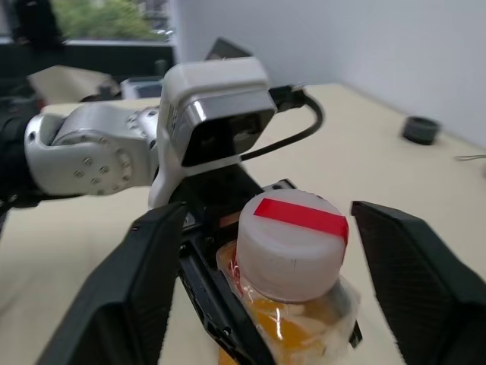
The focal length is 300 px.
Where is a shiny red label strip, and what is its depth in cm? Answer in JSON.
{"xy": [311, 218], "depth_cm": 10.6}
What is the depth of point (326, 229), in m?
0.103
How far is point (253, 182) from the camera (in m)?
0.171
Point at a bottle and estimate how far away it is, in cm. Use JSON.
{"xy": [281, 266], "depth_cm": 9.7}
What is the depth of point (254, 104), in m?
0.133
